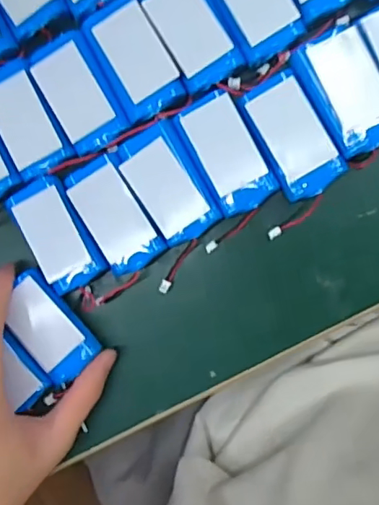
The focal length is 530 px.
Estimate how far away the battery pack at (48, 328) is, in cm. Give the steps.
Edges: (15, 279), (87, 364)
Physical size ≈ 6.7 cm
Size in pixels = √((87 - 15)² + (364 - 279)²) = 111 px
Distance from the camera = focal length × physical size / size in pixels = 530 × 6.7 / 111 = 32.0 cm
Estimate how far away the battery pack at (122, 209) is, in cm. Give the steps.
Edges: (84, 167), (144, 266)
Physical size ≈ 6.9 cm
Size in pixels = √((144 - 84)² + (266 - 167)²) = 116 px
Distance from the camera = focal length × physical size / size in pixels = 530 × 6.9 / 116 = 31.5 cm
